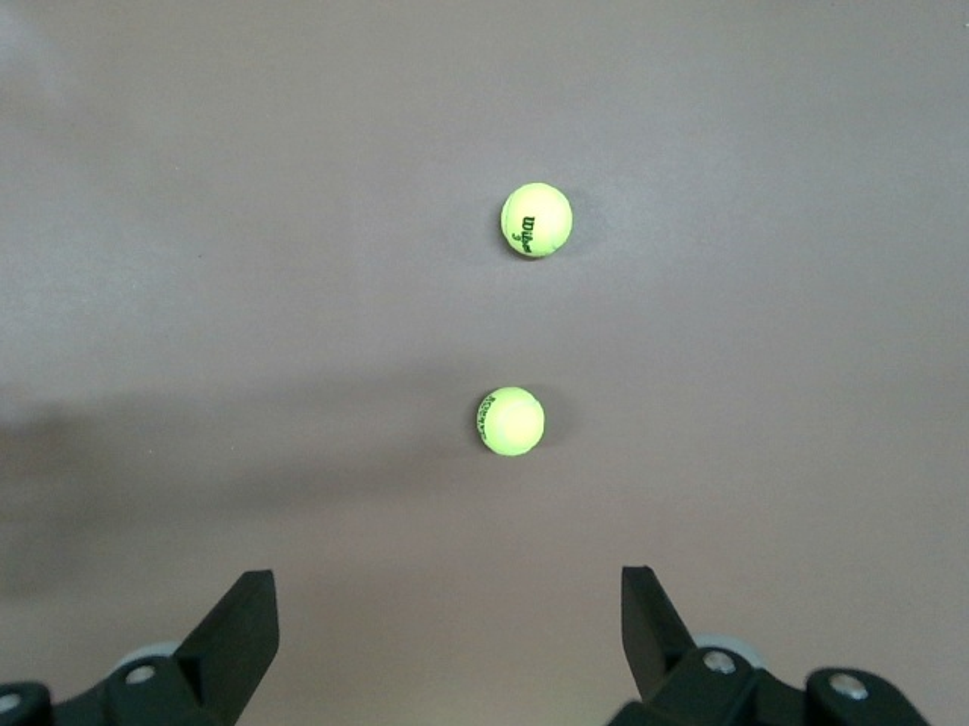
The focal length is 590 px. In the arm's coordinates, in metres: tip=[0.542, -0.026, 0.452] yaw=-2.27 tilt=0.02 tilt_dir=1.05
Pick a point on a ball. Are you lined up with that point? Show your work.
Ball: pixel (536, 212)
Where the gripper would land: (483, 370)
Gap right in the picture ≈ 0.051 m
Gap up in the picture ≈ 0.152 m
Picture right, in the arm's axes = (cos(yaw), sin(yaw)) = (cos(-2.27), sin(-2.27)) = (-0.644, -0.765)
Picture up, in the arm's axes = (-sin(yaw), cos(yaw)) = (0.765, -0.644)
Move = gap right * picture right + gap up * picture up = 0.051 * (-0.644, -0.765) + 0.152 * (0.765, -0.644) = (0.083, -0.137) m
New position = tip + move = (0.542, -0.026) + (0.083, -0.137) = (0.625, -0.163) m
Length of the move = sqrt(0.083^2 + (-0.137)^2) = 0.160 m
Lined up (within 0.02 m)? 0.160 >= 0.02, so no
